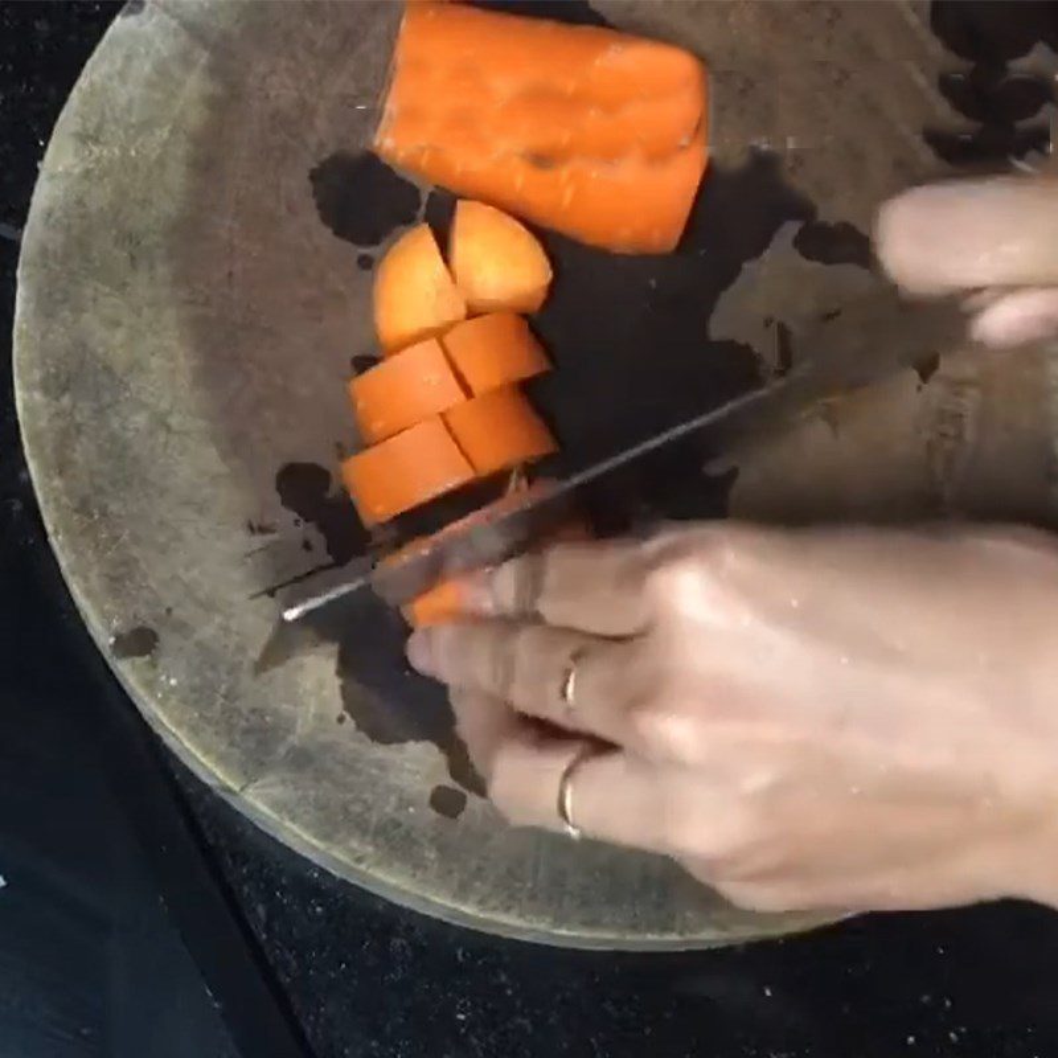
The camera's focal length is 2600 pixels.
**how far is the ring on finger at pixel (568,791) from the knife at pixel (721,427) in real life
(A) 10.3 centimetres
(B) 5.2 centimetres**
(A) 10.3 centimetres

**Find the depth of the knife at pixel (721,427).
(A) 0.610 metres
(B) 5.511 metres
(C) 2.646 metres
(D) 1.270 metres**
(A) 0.610 metres

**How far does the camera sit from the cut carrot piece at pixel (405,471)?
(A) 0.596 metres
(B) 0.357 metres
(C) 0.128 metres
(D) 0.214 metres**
(A) 0.596 metres

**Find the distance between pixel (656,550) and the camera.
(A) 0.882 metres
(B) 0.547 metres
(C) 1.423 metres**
(B) 0.547 metres

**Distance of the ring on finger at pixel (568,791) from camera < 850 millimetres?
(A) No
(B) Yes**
(B) Yes

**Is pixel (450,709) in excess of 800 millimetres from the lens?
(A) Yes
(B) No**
(B) No

